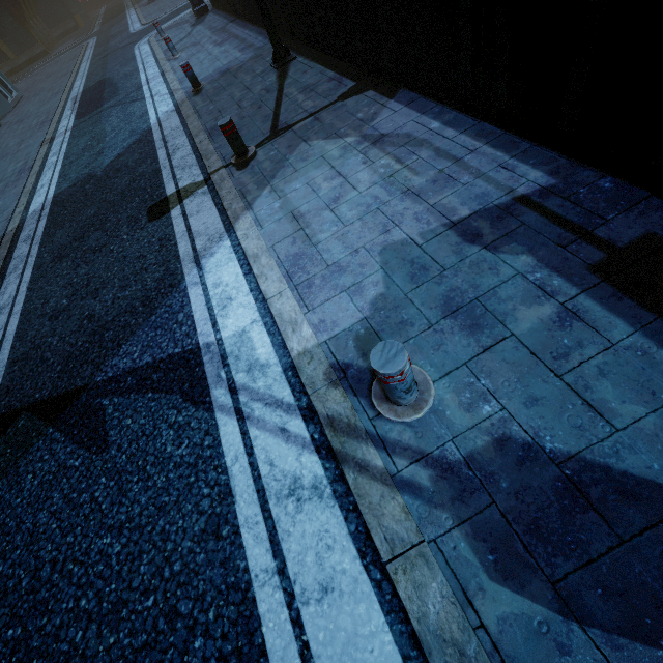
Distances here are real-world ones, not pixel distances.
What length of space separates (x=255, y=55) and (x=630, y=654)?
1176 centimetres

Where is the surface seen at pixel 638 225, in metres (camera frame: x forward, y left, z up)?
(2.61, -2.42, 0.84)

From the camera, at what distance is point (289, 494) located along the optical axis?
2.37 metres

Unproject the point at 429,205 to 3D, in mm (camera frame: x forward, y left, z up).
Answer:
(3502, -1034, 1330)

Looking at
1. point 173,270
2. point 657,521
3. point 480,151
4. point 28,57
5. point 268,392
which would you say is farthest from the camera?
point 28,57

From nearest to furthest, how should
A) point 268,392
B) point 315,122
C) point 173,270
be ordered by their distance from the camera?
1. point 268,392
2. point 173,270
3. point 315,122

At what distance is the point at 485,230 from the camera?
3080 mm

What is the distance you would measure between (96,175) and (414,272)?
8.19 m

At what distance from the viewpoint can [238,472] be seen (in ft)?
8.46

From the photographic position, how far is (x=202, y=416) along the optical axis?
2.98 meters

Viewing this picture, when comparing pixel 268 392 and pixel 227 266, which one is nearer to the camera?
pixel 268 392

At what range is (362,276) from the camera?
327 cm

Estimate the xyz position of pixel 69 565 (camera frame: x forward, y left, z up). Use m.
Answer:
(2.62, 2.07, -1.85)

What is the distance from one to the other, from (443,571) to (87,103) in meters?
17.6

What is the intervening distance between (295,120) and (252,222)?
2586 millimetres

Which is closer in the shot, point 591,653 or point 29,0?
point 591,653

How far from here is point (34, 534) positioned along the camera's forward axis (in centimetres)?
288

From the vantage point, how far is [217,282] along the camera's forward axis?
13.0 feet

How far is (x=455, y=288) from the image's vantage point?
2846mm

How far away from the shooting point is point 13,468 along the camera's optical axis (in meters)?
3.39

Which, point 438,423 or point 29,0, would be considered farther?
point 29,0

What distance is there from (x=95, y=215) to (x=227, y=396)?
220 inches

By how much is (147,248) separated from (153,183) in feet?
6.76
